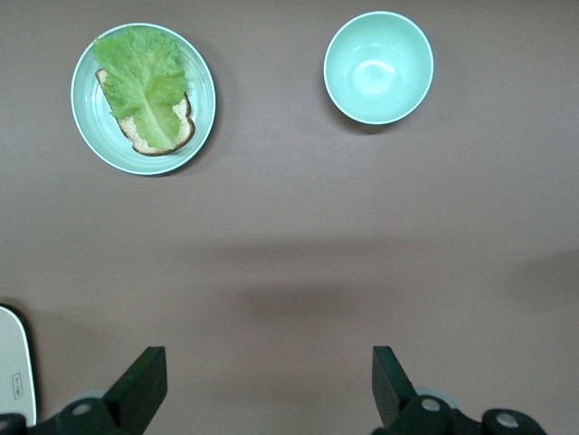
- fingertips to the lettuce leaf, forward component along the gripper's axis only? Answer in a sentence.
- That'd be 31.4 cm.
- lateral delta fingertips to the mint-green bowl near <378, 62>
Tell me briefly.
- Just about 12.5 cm right.
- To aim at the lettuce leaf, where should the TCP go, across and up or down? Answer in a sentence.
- The move is 18.3 cm left and 21.7 cm up.
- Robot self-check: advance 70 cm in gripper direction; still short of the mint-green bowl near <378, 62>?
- no
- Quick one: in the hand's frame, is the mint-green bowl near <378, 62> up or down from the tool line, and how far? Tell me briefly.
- Should be 24.6 cm up.
